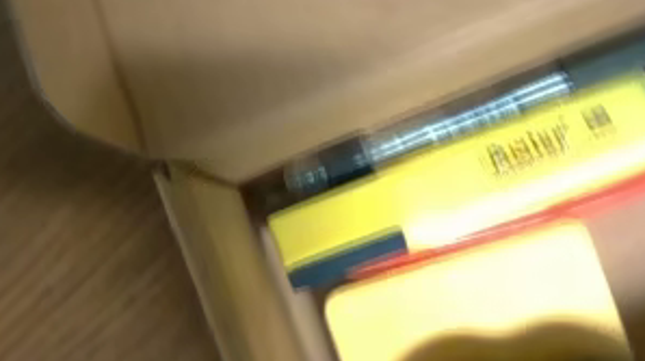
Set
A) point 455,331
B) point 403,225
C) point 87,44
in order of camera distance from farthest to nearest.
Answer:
point 455,331 → point 403,225 → point 87,44

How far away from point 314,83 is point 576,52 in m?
0.089

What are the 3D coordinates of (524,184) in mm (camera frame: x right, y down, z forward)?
(51, 1, 196)

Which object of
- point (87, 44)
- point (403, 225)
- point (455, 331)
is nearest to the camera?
point (87, 44)

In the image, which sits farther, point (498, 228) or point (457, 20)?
point (498, 228)

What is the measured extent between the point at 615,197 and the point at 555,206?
0.021 meters

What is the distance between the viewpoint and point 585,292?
21.9cm

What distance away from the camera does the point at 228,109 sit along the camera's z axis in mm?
143

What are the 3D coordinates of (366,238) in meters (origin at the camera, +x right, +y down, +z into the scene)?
(0.011, 0.016, 0.193)

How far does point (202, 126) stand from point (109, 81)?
21 millimetres

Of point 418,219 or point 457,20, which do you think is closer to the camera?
point 457,20

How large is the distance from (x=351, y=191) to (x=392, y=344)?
0.173 ft

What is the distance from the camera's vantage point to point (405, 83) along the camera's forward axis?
0.488 feet

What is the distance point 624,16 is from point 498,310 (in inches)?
3.48

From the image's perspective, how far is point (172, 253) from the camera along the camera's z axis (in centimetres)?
23.4

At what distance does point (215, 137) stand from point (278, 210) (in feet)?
0.241

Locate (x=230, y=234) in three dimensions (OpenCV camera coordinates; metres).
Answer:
(-0.022, 0.013, 0.165)

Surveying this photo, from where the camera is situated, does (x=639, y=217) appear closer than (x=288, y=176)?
No

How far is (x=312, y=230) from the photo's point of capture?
7.62 inches

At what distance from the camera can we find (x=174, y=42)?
5.67 inches

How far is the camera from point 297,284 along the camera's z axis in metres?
0.192

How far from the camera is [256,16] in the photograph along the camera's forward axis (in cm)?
14.5

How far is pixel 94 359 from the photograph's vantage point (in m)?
0.231
